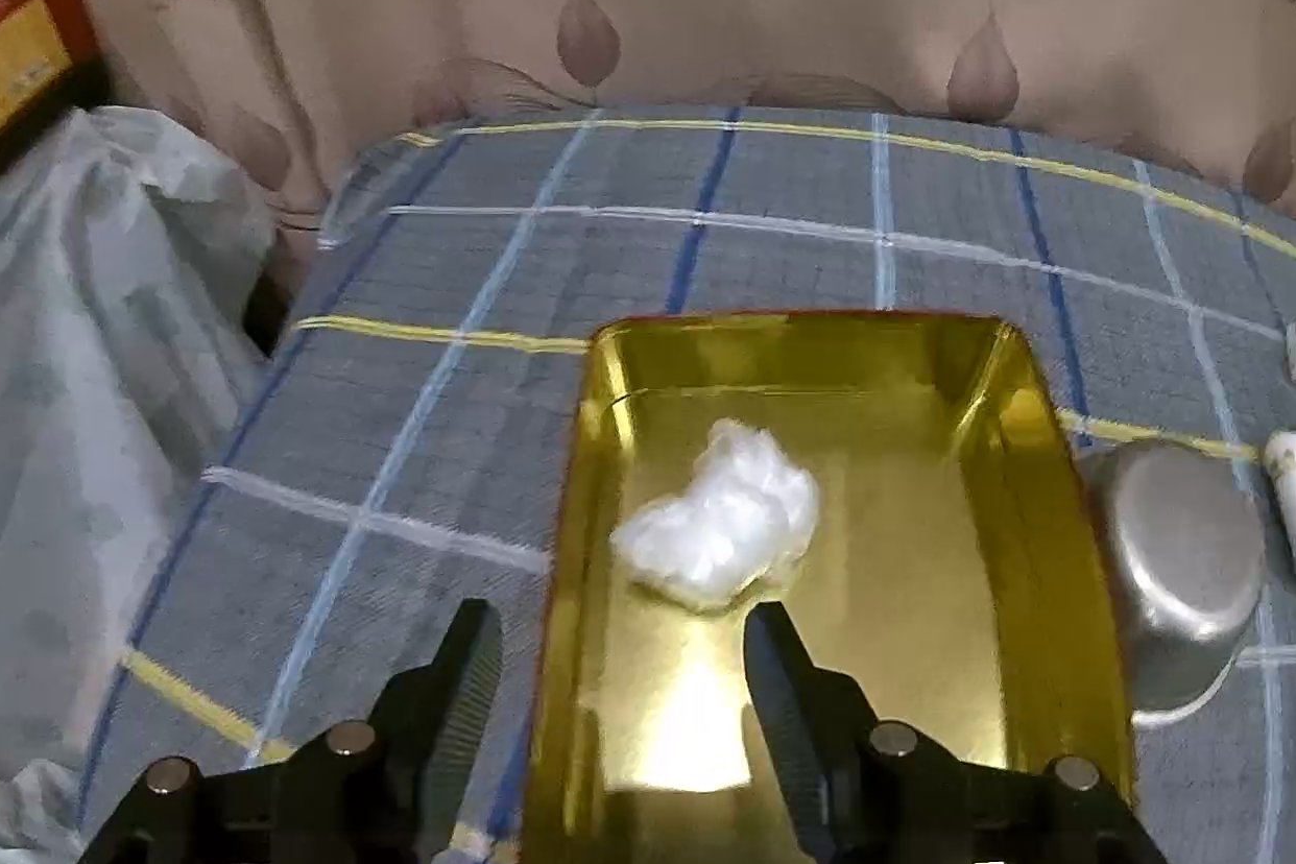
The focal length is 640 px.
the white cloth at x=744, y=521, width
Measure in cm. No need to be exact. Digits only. 6
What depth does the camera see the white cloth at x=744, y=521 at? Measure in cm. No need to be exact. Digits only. 21
